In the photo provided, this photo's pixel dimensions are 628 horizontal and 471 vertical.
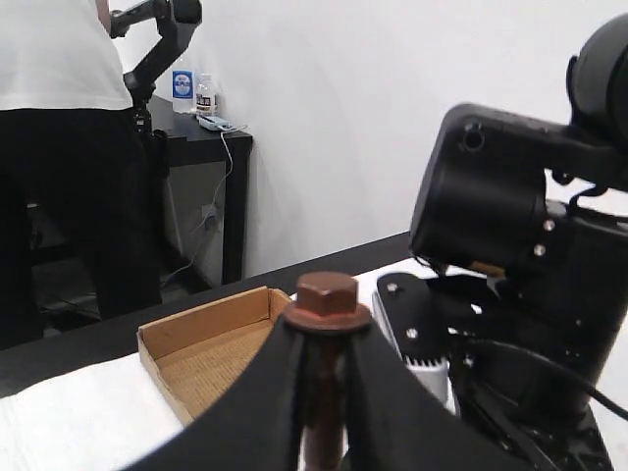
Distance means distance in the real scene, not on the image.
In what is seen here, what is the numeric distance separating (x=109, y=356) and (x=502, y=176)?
1.433 ft

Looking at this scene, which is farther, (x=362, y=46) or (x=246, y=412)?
(x=362, y=46)

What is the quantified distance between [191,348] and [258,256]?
3.752 feet

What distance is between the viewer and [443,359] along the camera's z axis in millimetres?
227

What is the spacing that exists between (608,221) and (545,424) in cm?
9.8

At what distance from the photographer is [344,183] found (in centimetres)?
116.8

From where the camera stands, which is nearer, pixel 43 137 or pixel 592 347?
pixel 592 347

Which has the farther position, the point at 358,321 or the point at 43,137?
the point at 43,137

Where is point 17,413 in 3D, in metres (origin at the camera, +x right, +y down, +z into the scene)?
(-0.255, 0.171, 0.419)

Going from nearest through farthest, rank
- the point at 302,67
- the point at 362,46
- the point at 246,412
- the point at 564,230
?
1. the point at 246,412
2. the point at 564,230
3. the point at 362,46
4. the point at 302,67

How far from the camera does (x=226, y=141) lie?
59.15 inches

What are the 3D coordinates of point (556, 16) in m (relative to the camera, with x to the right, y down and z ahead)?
(0.328, -0.269, 0.664)

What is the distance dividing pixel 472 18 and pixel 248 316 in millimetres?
578

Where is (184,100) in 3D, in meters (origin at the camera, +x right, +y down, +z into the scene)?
(-0.475, -0.417, 1.782)

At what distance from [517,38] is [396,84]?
0.874 ft

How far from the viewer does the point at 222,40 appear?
1511 mm

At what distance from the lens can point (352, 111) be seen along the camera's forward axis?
1.078m

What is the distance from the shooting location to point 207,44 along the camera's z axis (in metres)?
1.599

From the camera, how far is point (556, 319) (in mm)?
222

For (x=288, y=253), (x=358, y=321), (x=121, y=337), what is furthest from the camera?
(x=288, y=253)

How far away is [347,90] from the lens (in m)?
1.076

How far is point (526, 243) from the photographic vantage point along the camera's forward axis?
0.216m
